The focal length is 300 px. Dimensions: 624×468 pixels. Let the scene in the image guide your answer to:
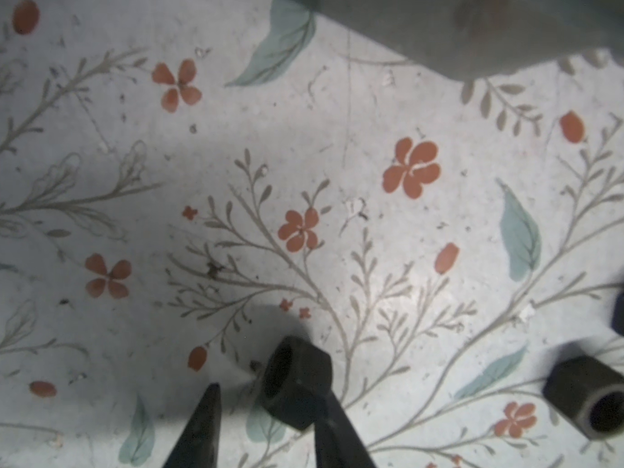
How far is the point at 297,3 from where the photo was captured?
0.076 meters

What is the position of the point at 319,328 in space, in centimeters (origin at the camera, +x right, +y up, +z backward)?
(0.1, -2.8, -10.0)

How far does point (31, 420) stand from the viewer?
87 mm

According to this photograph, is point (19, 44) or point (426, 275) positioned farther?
point (426, 275)

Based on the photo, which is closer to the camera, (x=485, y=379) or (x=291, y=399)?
(x=291, y=399)

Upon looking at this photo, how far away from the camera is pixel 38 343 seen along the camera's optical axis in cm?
8.2

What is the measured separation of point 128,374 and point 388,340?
0.277 ft

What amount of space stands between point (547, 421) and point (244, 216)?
130 millimetres

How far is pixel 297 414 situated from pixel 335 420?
11mm

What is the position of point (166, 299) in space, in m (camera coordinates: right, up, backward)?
(-0.044, -0.019, -0.087)

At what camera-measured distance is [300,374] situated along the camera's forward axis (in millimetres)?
85

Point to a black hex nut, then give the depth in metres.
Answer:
[296,389], 0.083 metres

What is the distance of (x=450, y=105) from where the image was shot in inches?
3.60

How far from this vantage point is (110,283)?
0.272ft

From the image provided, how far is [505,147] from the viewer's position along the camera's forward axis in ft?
0.321

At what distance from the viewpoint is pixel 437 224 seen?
0.099 m

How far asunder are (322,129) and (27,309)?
9.9 centimetres
